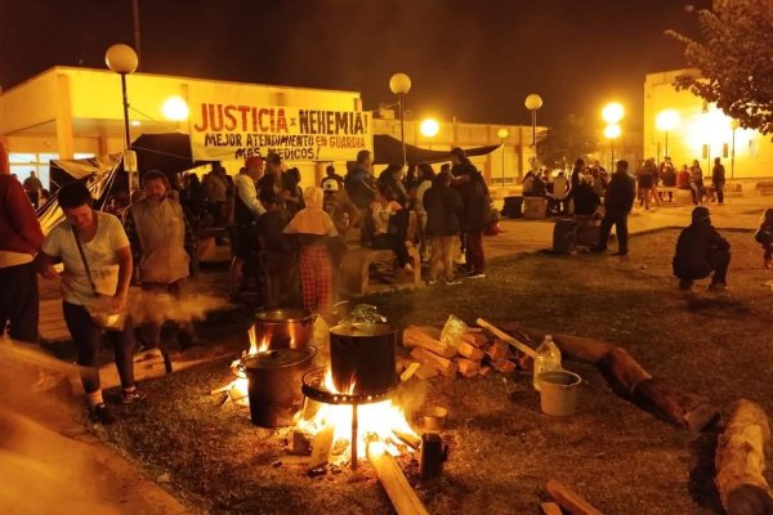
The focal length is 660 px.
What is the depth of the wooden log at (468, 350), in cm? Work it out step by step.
Opposite edges: (456, 344), (483, 358)
Actual span ≈ 28.5 cm
Apparent span = √((483 − 456)² + (358 − 344)²) = 30 px
Depth = focal length × actual span ÷ apparent span = 660 × 28.5 ÷ 30 = 627.0 cm
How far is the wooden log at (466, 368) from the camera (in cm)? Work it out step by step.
Opposite edges: (455, 365), (479, 365)
Actual span ≈ 22.3 cm
Apparent span = 479 − 455 = 24 px
Depth = focal length × actual span ÷ apparent span = 660 × 22.3 ÷ 24 = 613.2 cm
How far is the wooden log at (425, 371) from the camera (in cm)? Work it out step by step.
Opposite edges: (415, 373), (439, 373)
Actual span ≈ 21.9 cm
Apparent span = 439 − 415 = 24 px
Depth = focal length × actual span ÷ apparent span = 660 × 21.9 ÷ 24 = 602.2 cm
